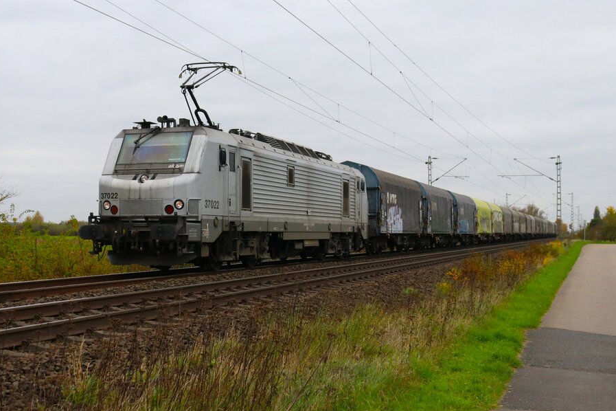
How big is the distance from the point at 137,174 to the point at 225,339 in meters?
7.85

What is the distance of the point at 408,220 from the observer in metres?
32.0

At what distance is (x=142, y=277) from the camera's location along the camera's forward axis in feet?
47.9

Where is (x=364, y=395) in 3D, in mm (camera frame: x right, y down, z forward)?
(516, 1729, 5857)

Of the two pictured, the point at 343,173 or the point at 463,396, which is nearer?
the point at 463,396

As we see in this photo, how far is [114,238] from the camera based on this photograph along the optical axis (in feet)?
44.6

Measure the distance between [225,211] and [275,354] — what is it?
9408mm

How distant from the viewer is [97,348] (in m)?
6.29

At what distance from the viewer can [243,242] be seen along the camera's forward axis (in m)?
16.5

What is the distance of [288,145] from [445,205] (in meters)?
22.3

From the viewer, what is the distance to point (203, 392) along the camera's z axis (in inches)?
193

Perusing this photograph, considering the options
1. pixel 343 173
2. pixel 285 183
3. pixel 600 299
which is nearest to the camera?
pixel 600 299

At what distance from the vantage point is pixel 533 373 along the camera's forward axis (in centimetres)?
749

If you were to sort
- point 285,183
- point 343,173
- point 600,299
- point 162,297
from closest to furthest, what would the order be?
point 162,297 < point 600,299 < point 285,183 < point 343,173

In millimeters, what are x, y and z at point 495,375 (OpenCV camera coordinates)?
(2044, 1858, 7111)

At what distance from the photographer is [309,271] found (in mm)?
15790

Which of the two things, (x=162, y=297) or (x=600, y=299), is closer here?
(x=162, y=297)

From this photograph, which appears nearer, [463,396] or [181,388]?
[181,388]

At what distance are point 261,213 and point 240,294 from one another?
5.70 metres

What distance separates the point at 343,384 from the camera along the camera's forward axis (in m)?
5.90

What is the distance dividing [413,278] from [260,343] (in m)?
10.7

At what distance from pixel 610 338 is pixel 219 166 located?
8718 millimetres

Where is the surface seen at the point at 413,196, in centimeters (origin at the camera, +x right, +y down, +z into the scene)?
(538, -48, 3304)
